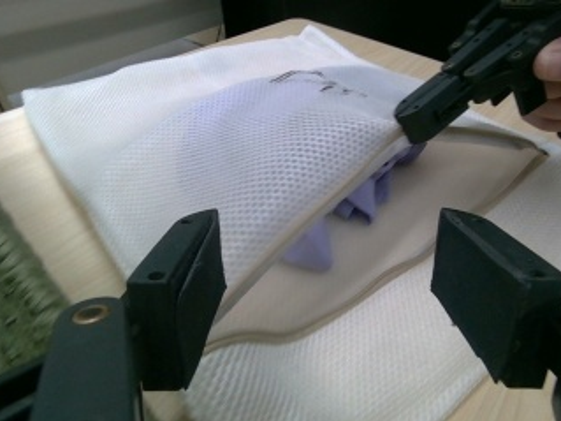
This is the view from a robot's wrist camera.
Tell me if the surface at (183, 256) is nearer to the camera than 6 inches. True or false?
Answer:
true
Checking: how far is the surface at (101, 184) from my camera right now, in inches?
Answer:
10.7 inches
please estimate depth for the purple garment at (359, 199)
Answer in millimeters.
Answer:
269 millimeters
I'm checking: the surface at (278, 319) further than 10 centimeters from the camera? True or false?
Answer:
true
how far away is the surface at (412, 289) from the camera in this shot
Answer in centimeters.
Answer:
23.9 centimeters
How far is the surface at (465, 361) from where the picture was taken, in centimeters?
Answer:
20.6 centimeters
